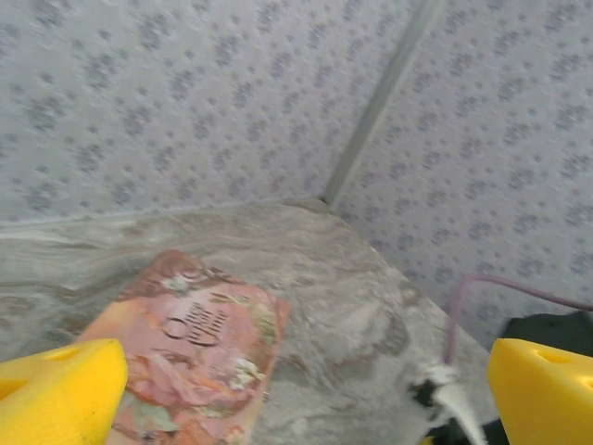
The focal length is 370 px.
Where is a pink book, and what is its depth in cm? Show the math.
Location: (198, 331)
Edge pixels: (85, 330), (266, 385)
Size in pixels = sqrt((266 - 85)^2 + (385 - 330)^2) = 189 px
Real size ≈ 18.0 cm
Distance from the camera = focal length * real size / size in pixels = 370 * 18.0 / 189 = 35.2 cm
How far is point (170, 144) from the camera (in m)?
0.604
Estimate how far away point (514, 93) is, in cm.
68.8
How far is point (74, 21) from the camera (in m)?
0.422
